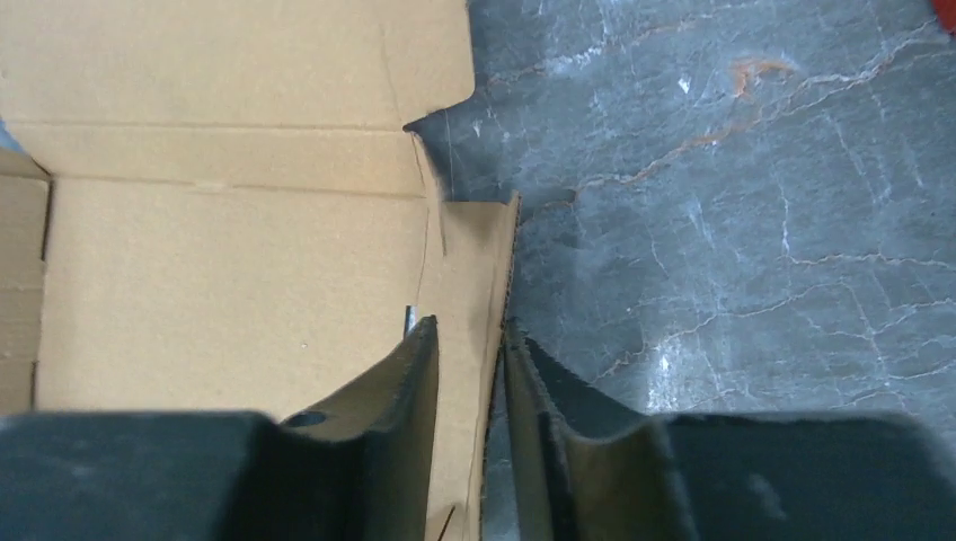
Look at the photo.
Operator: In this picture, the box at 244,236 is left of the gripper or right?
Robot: Left.
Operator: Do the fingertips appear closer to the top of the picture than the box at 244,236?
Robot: No.
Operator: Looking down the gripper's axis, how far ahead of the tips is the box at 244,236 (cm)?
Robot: 5.8 cm.
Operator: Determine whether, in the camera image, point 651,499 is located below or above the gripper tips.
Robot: Below.
